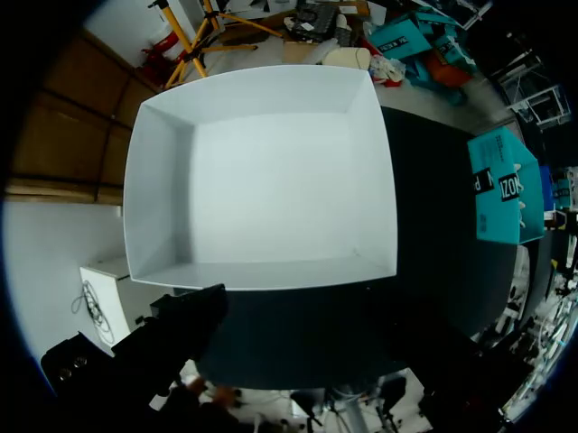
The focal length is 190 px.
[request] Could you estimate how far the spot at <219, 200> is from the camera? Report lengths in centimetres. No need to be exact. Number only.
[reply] 34
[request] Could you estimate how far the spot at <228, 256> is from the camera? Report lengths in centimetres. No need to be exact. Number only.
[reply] 34
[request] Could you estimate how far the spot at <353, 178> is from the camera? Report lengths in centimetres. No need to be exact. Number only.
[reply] 34
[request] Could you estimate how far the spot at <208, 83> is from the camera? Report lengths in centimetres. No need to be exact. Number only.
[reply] 21
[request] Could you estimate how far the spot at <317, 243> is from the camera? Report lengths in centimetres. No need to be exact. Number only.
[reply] 35
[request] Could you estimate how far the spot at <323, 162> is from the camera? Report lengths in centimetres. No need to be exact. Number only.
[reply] 34
